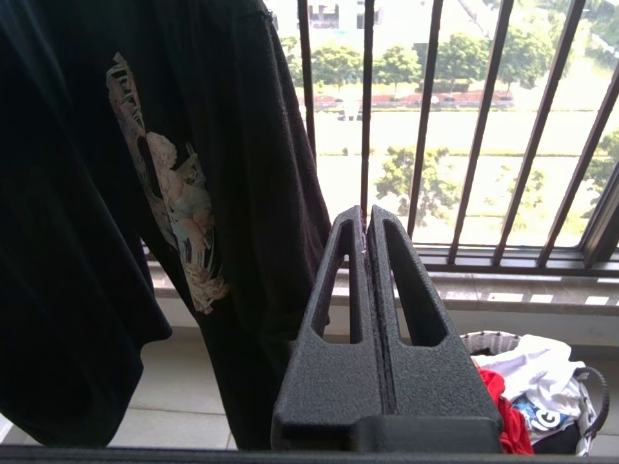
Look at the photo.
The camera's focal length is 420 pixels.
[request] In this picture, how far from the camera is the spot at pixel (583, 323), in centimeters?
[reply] about 114.1 centimeters
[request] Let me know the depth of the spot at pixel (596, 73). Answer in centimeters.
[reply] about 81.9 centimeters
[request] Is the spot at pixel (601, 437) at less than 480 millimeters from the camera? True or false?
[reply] false
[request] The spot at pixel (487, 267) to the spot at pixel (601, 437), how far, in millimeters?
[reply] about 550 millimeters
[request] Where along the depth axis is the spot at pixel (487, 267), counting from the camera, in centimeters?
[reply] about 114.9 centimeters
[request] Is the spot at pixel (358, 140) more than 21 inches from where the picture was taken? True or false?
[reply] true
